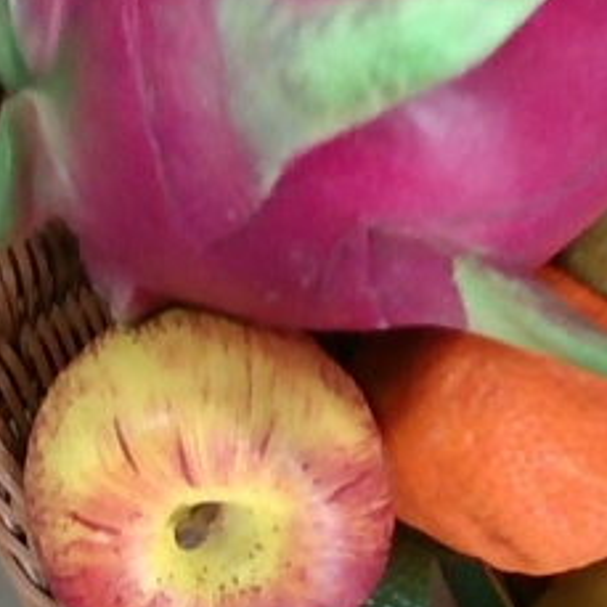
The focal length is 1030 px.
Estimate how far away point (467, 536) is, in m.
0.221
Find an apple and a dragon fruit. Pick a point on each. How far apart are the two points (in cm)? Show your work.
Apple: at (213, 520), depth ≈ 19.3 cm
Dragon fruit: at (348, 51), depth ≈ 13.4 cm
Gap in the image plane ≈ 8.0 cm
Depth gap = 19.3 - 13.4 = 5.9 cm
Distance = √(gap in the image plane² + depth gap²) = √(8.0² + 5.9²) = 9.9 cm
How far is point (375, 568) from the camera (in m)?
0.191
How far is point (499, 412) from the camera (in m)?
0.205
